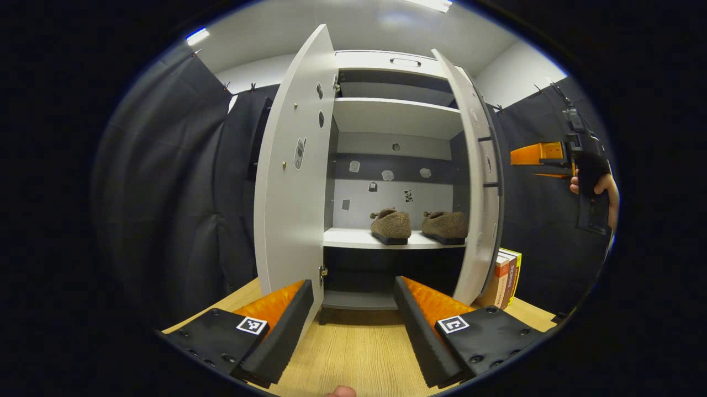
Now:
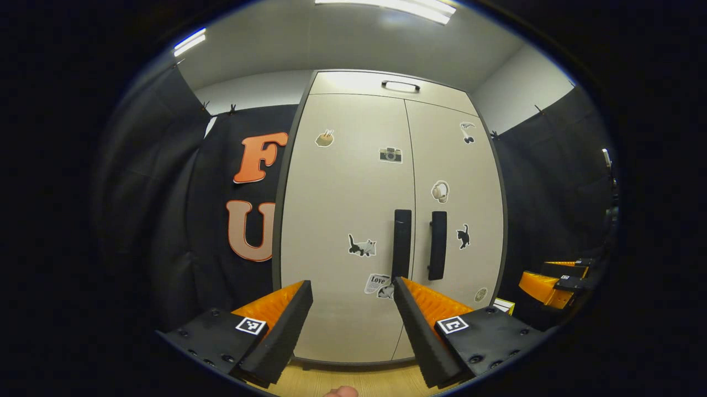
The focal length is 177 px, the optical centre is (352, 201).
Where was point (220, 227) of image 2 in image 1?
[244, 192]
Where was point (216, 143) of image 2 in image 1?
[240, 117]
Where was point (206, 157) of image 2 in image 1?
[230, 130]
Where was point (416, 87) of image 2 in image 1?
[418, 63]
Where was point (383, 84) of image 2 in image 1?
[391, 60]
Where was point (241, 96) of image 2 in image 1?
[260, 76]
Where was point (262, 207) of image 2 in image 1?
hidden
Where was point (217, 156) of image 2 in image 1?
[242, 129]
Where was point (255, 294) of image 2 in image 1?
hidden
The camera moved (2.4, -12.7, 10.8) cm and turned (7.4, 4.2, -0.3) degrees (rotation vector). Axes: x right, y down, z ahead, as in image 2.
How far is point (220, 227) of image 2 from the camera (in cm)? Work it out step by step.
In image 1: (244, 192)
Lens distortion: too large to triangulate
Estimated depth ≈ 80.1 cm
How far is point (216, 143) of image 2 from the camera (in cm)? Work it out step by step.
In image 1: (240, 117)
Lens distortion: too large to triangulate
Estimated depth ≈ 86.7 cm
